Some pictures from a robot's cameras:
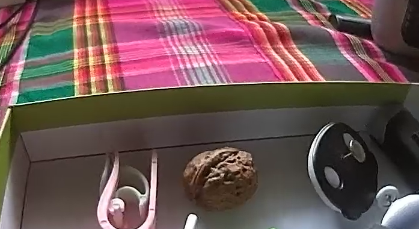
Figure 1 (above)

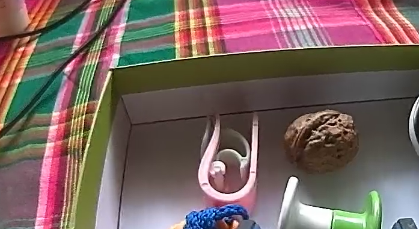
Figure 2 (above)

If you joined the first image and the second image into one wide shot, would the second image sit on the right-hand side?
no
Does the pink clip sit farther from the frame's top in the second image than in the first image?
no
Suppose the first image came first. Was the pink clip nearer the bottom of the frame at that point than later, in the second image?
yes
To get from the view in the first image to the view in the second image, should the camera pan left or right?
left
